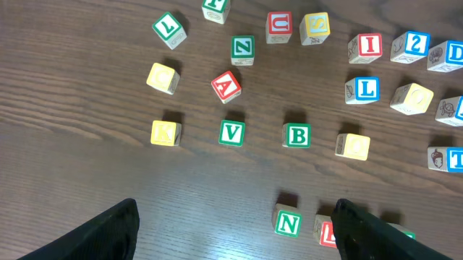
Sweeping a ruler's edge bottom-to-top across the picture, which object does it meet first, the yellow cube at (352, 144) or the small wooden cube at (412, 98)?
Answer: the yellow cube
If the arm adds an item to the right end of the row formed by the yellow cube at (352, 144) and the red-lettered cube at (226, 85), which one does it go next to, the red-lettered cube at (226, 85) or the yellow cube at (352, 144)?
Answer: the yellow cube
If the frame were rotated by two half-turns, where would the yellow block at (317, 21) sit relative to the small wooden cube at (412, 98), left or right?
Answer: left
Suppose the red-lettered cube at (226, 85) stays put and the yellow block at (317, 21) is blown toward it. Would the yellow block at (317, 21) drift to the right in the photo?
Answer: no
